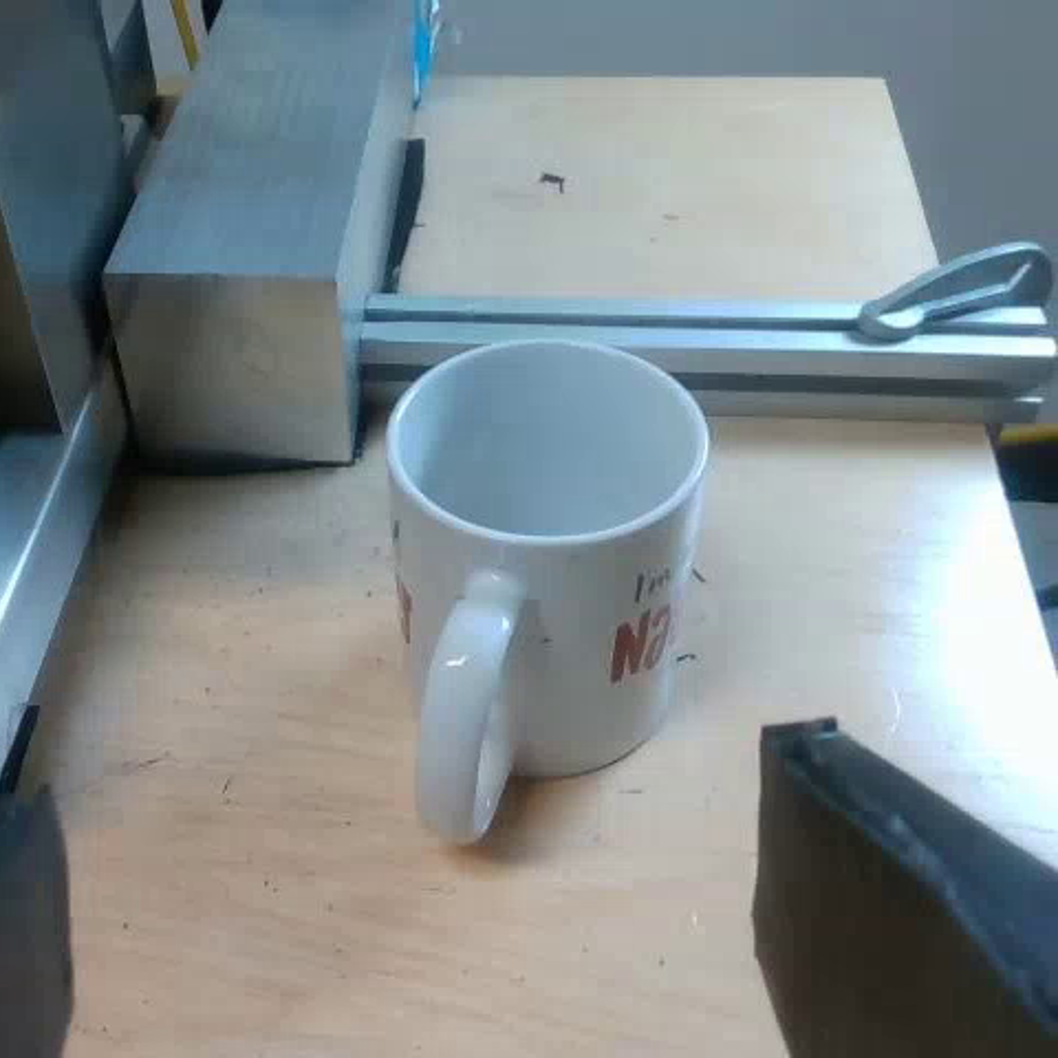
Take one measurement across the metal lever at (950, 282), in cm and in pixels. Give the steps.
True size ≈ 2.0 cm
Opposite edges: (946, 262), (957, 318)
Size in pixels = √((957 - 946)² + (318 - 262)²) = 57 px
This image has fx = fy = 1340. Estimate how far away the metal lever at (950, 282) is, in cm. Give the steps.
Distance = focal length · true size / size in pixels = 1340 · 2.0 / 57 = 47.0 cm
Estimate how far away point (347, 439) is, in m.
0.468
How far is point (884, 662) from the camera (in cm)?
40.2
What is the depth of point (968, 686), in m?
0.394
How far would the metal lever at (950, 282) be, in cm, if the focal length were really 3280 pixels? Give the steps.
Distance = focal length · true size / size in pixels = 3280 · 2.0 / 57 = 115.1 cm
